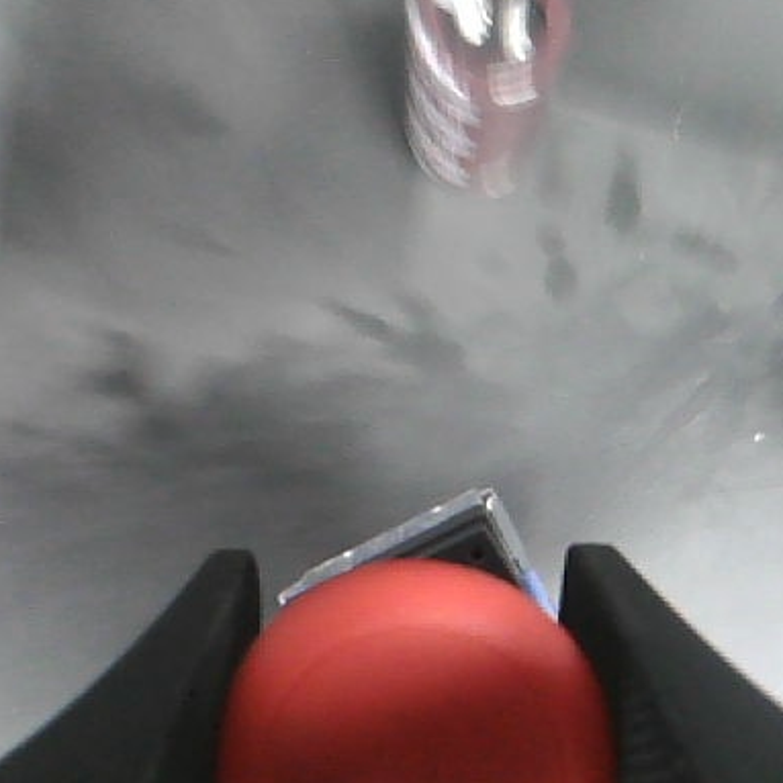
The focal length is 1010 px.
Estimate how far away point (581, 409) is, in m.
0.239
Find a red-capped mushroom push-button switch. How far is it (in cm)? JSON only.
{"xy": [416, 741], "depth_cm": 8.9}
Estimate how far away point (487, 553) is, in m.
0.169
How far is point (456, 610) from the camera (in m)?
0.096
